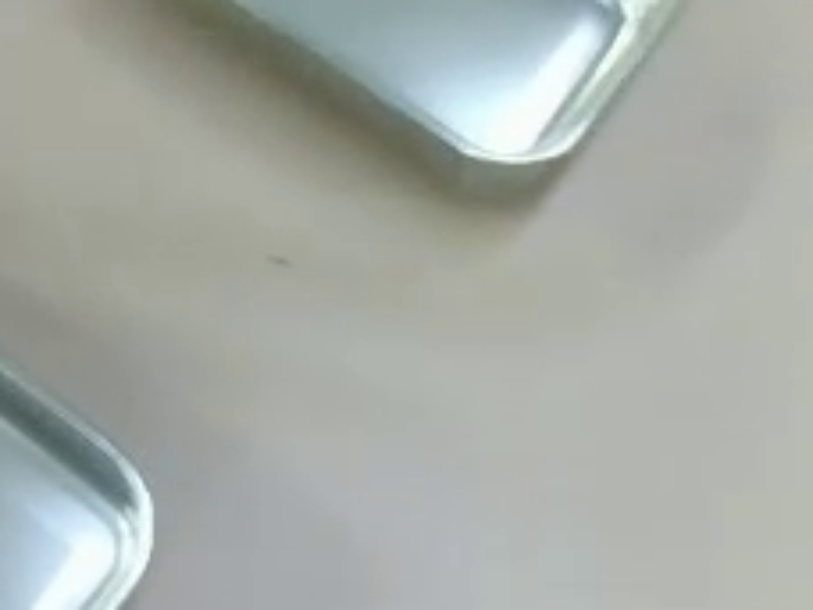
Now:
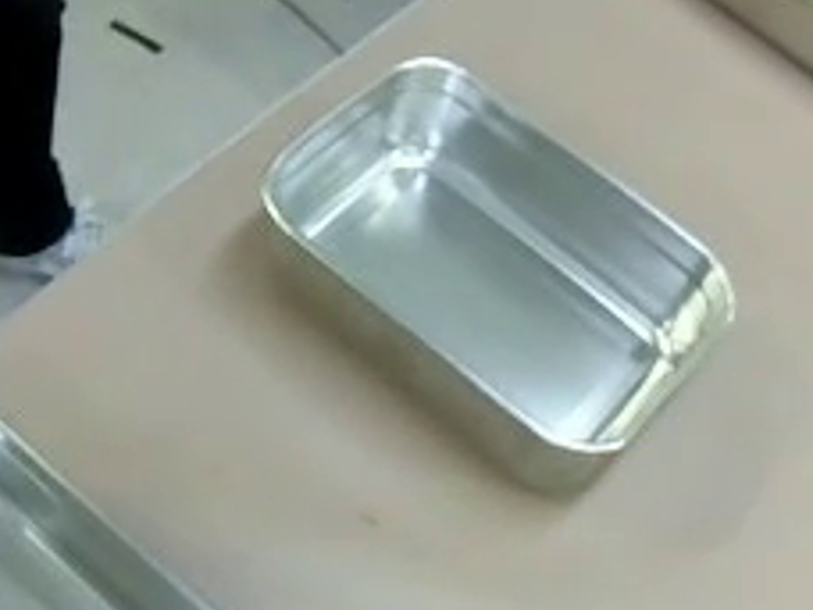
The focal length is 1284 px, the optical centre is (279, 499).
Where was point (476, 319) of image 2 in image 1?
[395, 1]
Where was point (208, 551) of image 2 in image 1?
[97, 321]
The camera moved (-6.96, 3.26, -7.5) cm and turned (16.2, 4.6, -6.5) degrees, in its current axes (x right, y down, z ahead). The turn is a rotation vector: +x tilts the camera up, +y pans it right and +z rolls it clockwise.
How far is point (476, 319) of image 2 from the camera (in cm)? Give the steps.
In image 1: (395, 1)
Lens distortion: too large to triangulate
Estimated depth ≈ 56.6 cm
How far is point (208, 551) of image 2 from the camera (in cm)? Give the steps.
In image 1: (97, 321)
Lens distortion: small
With the camera's turn undone = (97, 321) rotated by (-16.2, -4.6, 6.5) degrees = (-9, 660)
Disparity in x = -9 - 208 = -217 px
Pixels from centre = -9 - 279 = -288 px
Depth = (focal length × move right - pixels from centre × move ahead) / disparity = (1284 × (-6.96) - (-288) × (-7.5)) / (-217) = (-8936.64 - 2160) / (-217) = -11096.64 / (-217) = 51.1 cm
